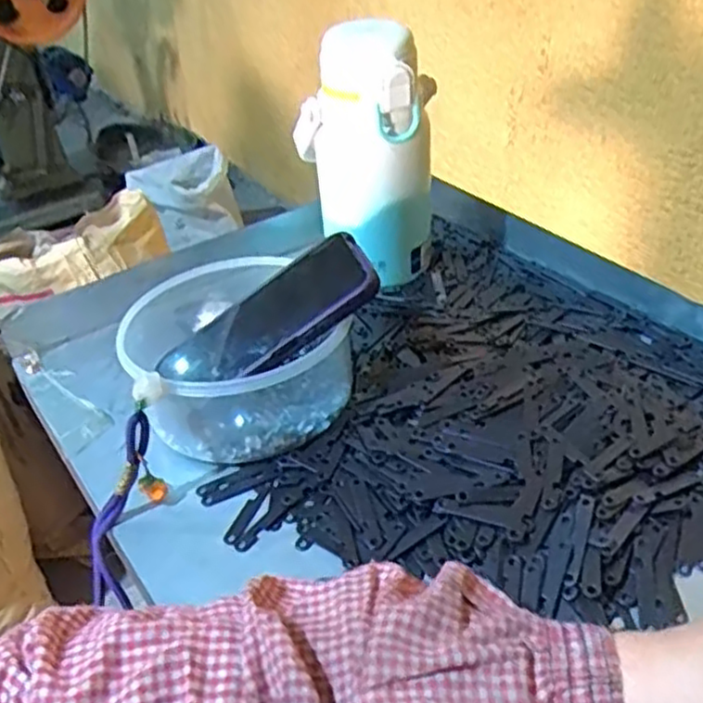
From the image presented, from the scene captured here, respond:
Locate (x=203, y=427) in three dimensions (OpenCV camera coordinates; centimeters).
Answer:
(-9.1, 4.7, 46.0)

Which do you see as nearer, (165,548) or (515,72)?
(165,548)

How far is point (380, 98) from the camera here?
1.730 ft

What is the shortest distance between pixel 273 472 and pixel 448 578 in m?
0.181

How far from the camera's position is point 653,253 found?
142.7 cm

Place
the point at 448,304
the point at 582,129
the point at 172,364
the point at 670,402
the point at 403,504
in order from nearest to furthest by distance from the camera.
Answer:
the point at 403,504, the point at 670,402, the point at 172,364, the point at 448,304, the point at 582,129

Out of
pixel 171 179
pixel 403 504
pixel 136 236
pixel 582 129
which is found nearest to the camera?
pixel 403 504

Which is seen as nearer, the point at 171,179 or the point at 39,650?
the point at 39,650

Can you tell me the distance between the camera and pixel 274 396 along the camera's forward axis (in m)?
0.478

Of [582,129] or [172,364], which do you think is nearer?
[172,364]

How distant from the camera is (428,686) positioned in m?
0.253

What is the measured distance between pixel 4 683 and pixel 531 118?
152.2 centimetres

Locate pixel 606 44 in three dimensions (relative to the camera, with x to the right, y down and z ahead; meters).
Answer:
(0.459, -0.554, 1.345)

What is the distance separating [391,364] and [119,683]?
29.7 cm

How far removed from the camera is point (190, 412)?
462mm

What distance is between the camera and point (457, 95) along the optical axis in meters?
1.700

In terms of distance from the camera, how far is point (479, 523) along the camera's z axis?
396mm

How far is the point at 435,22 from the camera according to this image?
1679mm

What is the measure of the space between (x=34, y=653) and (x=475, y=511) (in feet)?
0.733

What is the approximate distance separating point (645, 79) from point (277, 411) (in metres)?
1.118

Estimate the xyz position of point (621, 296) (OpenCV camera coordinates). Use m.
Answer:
(0.205, -0.042, 0.567)

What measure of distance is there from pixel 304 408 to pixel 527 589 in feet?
0.609

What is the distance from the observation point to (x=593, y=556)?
1.229ft
